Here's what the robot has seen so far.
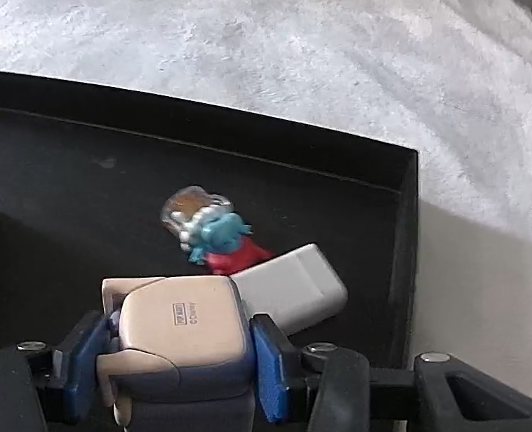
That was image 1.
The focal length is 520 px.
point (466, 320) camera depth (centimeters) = 26.9
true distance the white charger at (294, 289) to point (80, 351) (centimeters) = 15.5
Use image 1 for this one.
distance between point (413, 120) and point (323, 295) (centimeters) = 20.6
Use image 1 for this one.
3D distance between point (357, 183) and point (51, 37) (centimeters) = 33.4
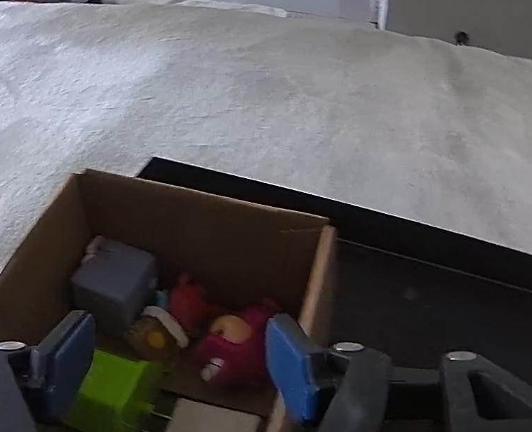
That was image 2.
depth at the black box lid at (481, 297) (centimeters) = 36.2
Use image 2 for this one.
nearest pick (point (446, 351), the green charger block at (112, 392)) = green charger block at (112, 392)
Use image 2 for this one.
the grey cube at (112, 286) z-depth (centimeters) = 29.1
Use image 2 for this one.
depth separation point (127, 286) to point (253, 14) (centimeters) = 43.9
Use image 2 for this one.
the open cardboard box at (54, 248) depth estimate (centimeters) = 27.9
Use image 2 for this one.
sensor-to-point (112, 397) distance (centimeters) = 24.0
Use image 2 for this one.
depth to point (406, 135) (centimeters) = 52.4
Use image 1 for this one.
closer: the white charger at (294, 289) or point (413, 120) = white charger at (294, 289)
